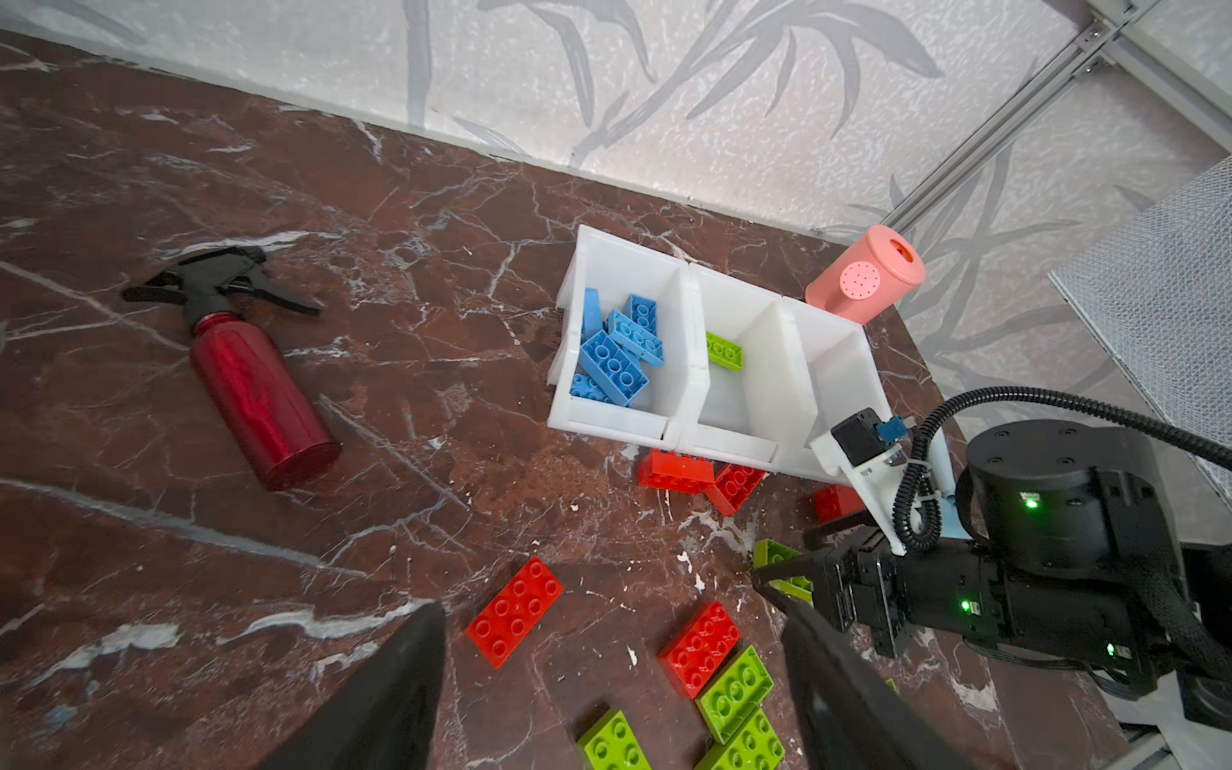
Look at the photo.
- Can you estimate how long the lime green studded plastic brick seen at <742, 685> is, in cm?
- Looks like 6.5 cm.
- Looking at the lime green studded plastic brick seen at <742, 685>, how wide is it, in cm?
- It's about 3.9 cm across.
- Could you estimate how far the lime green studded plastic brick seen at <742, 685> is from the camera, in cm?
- About 34.1 cm.
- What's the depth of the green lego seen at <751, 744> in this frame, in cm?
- It's 31.6 cm away.
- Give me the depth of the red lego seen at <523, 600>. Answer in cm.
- Looks like 30.4 cm.
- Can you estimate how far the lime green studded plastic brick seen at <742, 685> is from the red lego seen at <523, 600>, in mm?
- Just about 187 mm.
